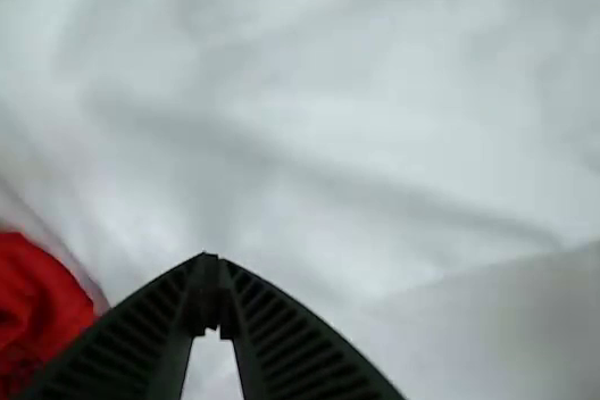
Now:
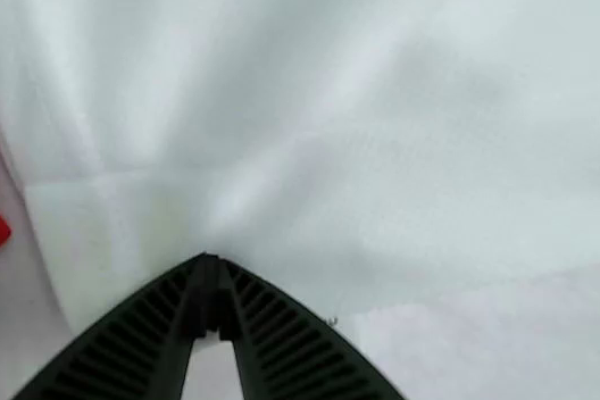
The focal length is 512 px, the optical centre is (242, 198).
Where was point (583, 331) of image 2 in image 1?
[480, 313]
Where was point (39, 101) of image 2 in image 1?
[115, 257]
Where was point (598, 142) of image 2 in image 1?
[467, 211]
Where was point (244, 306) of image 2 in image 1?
on the gripper
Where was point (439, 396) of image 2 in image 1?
[397, 363]
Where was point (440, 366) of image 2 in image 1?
[395, 348]
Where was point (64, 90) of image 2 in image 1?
[129, 248]
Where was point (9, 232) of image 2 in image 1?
hidden
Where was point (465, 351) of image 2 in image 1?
[408, 337]
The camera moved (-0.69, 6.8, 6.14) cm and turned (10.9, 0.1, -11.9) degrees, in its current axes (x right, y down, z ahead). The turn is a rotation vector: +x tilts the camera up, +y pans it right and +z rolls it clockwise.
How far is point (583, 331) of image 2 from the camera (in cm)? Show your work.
In image 1: (480, 313)
Lens distortion: small
Without the rotation = (480, 313) rotated by (-10.9, -0.1, 11.9) degrees = (455, 472)
Disparity in y = 472 - 331 = 141 px
Pixels from centre = 472 - 198 = 274 px
Depth = (focal length * move down - pixels from centre * move ahead) / disparity = (512 * 6.8 - 274 * 6.14) / 141 = (3481.6 - 1682.36) / 141 = 1799.24 / 141 = 12.8 cm
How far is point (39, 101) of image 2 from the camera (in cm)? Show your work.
In image 1: (115, 257)
Lens distortion: small
Without the rotation = (115, 257) rotated by (-10.9, -0.1, 11.9) degrees = (89, 329)
Disparity in y = 329 - 101 = 228 px
Pixels from centre = 329 - 198 = 131 px
Depth = (focal length * move down - pixels from centre * move ahead) / disparity = (512 * 6.8 - 131 * 6.14) / 228 = (3481.6 - 804.34) / 228 = 2677.26 / 228 = 11.7 cm
